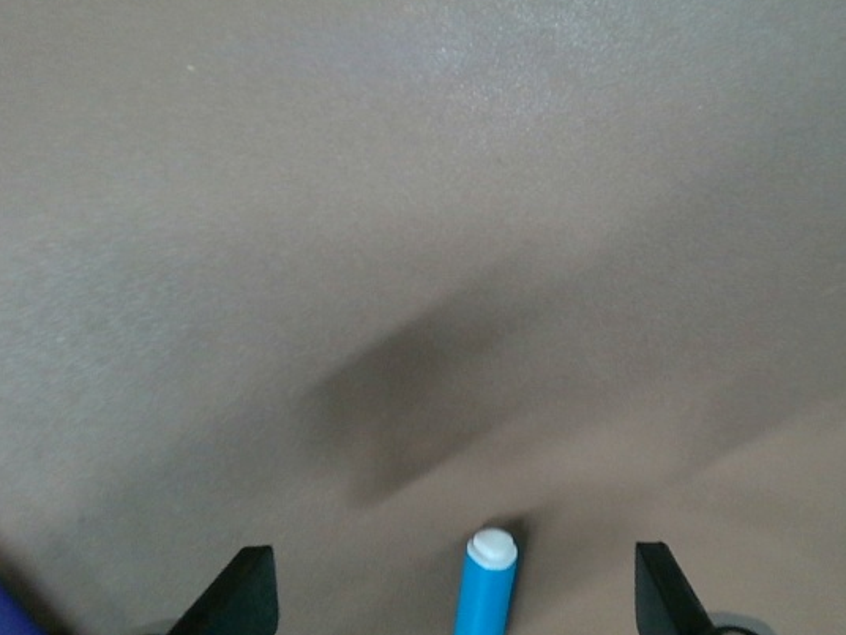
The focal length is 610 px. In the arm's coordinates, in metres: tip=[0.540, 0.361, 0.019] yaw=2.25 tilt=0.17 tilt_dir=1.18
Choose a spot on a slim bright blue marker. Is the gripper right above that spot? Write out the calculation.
Slim bright blue marker: pixel (490, 559)
Going straight down, the gripper lands at: (453, 512)
Gap right in the image ≈ 0.010 m
Gap up in the image ≈ -0.010 m
Image right, in the arm's axes = (cos(yaw), sin(yaw)) = (cos(2.25), sin(2.25)) = (-0.628, 0.778)
Image up, in the arm's axes = (-sin(yaw), cos(yaw)) = (-0.778, -0.628)
Move = gap right · image right + gap up · image up = 0.010 · (-0.628, 0.778) + (-0.010) · (-0.778, -0.628) = (0.002, 0.014) m
Target = tip + move = (0.540, 0.361) + (0.002, 0.014) = (0.542, 0.375) m
Distance to move = √(0.002² + 0.014²) = 0.014 m
Lined up (within 0.02 m)? 0.014 < 0.02, so yes
